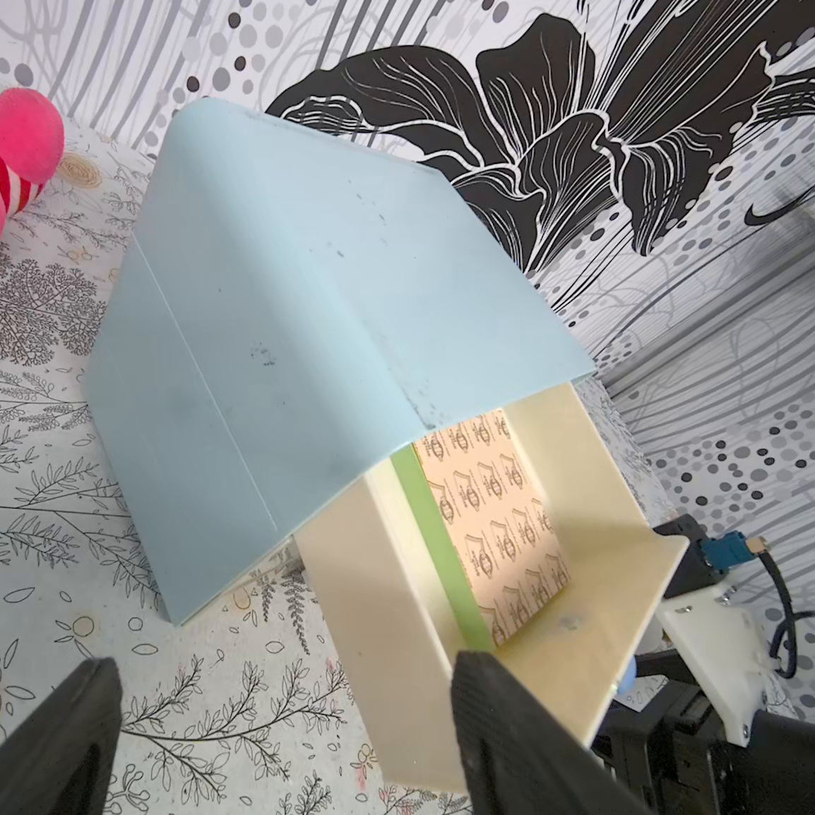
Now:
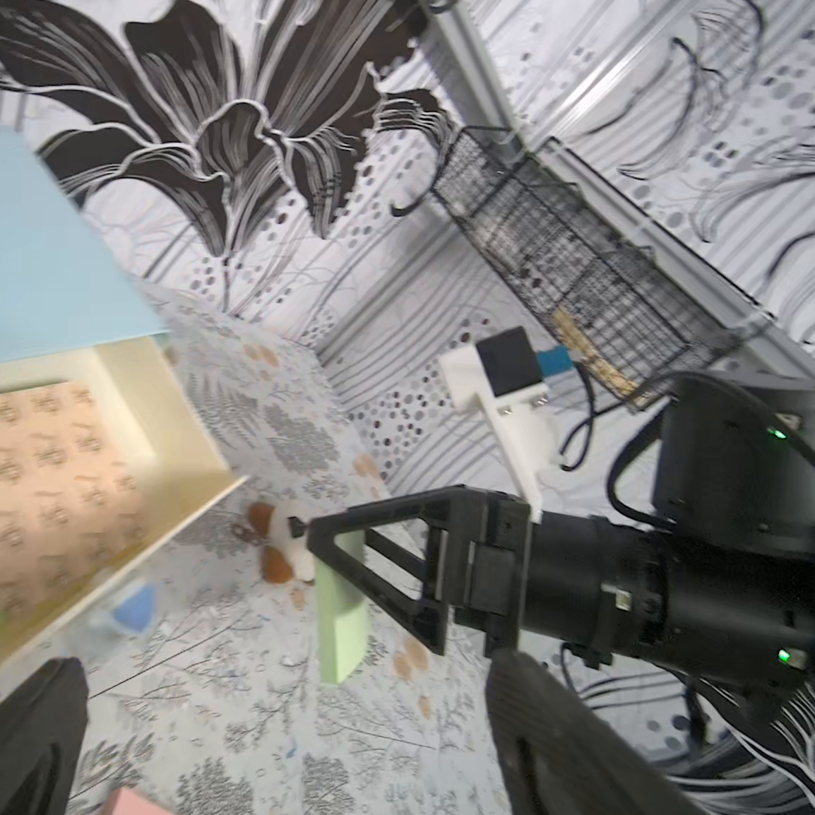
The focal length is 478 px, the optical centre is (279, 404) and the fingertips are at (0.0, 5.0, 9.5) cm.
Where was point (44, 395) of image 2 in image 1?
[479, 425]
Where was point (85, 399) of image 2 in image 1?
[504, 431]
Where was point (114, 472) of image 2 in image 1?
[535, 509]
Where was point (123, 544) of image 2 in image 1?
[555, 587]
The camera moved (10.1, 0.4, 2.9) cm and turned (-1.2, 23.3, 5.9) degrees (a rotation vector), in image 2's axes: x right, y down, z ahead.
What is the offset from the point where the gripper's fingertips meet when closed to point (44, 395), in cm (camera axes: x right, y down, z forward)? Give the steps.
In image 1: (479, 425)
Lens distortion: small
With the camera's turn undone = (479, 425) rotated by (1.2, -23.3, -5.9) degrees = (275, 404)
Disparity in x = 275 − 44 = 231 px
Pixels from centre = 275 − 279 = -4 px
Depth = (focal length × move right − pixels from centre × move ahead) ÷ disparity = (478 × 10.1 − (-4) × 2.9) ÷ 231 = (4827.8 − (-11.6)) ÷ 231 = 4839.4 ÷ 231 = 20.9 cm
Right of the camera = (x − centre x) × depth ÷ focal length = (44 − 279) × 20.9 ÷ 478 = -10.3 cm
Down from the camera = (y − centre y) × depth ÷ focal length = (395 − 404) × 20.9 ÷ 478 = -0.4 cm
From the fingertips = (right, down, depth) − fingertips = (-10.3, -0.4, 20.9) − (0.0, 5.0, 9.5) = (-10.3, -5.4, 11.4) cm
Would the fingertips close on that exact spot? no
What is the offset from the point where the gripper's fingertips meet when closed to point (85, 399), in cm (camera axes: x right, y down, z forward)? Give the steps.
In image 1: (504, 431)
Lens distortion: small
With the camera's turn undone = (504, 431) rotated by (1.2, -23.3, -5.9) degrees = (296, 407)
Disparity in x = 296 − 85 = 211 px
Pixels from centre = 296 − 279 = 17 px
Depth = (focal length × move right − pixels from centre × move ahead) ÷ disparity = (478 × 10.1 − 17 × 2.9) ÷ 211 = (4827.8 − 49.3) ÷ 211 = 4778.5 ÷ 211 = 22.6 cm
Right of the camera = (x − centre x) × depth ÷ focal length = (85 − 279) × 22.6 ÷ 478 = -9.2 cm
Down from the camera = (y − centre y) × depth ÷ focal length = (399 − 404) × 22.6 ÷ 478 = -0.2 cm
From the fingertips = (right, down, depth) − fingertips = (-9.2, -0.2, 22.6) − (0.0, 5.0, 9.5) = (-9.2, -5.2, 13.1) cm
Would the fingertips close on that exact spot? no
